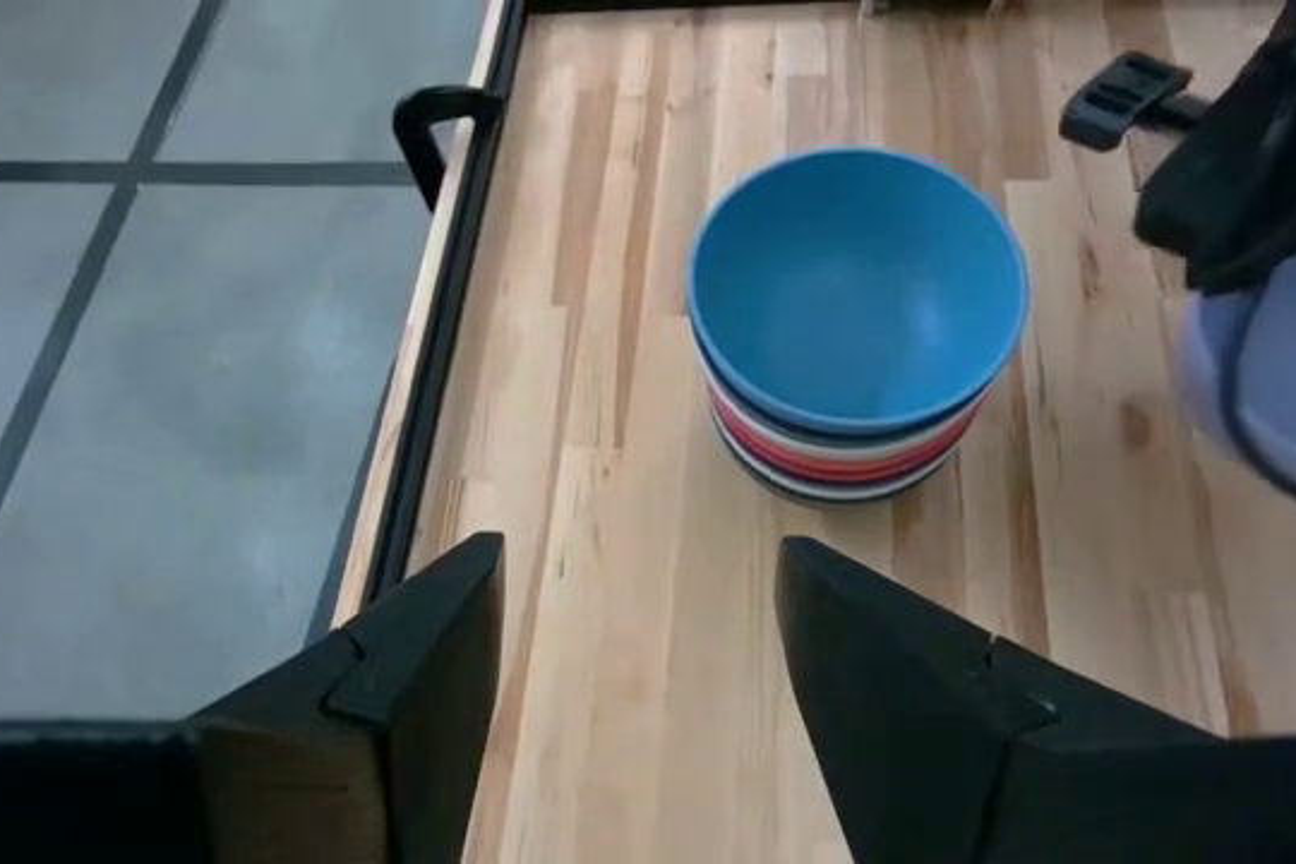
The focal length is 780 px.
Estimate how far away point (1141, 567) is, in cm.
46.9
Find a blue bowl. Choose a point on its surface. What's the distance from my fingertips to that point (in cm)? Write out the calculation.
Where the fingertips would meet: at (655, 574), depth ≈ 11.0 cm
Blue bowl: at (858, 262), depth ≈ 41.8 cm
Ahead = object depth - fingertip depth = 41.8 - 11.0 = 30.8 cm
Right of the fingertips ≈ 13.8 cm
Down from the fingertips ≈ -11.4 cm
Straight-line distance = √(ahead² + right² + down²) = √(30.8² + 13.8² + (-11.4)²) = 35.6 cm
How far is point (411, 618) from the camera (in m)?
0.078
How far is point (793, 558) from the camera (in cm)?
10.1
